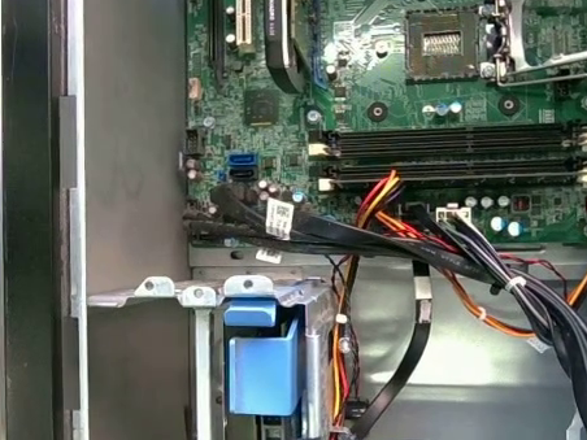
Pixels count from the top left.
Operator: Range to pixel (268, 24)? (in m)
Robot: Approximately 0.255 m.
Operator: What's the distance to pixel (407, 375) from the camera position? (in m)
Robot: About 0.276 m from the camera.
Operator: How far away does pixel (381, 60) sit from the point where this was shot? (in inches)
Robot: 12.4 in, roughly.
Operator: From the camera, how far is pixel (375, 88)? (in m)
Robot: It's about 0.313 m away.
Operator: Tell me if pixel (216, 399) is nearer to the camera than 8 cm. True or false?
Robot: False
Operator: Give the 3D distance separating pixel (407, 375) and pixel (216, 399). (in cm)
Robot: 13.2 cm
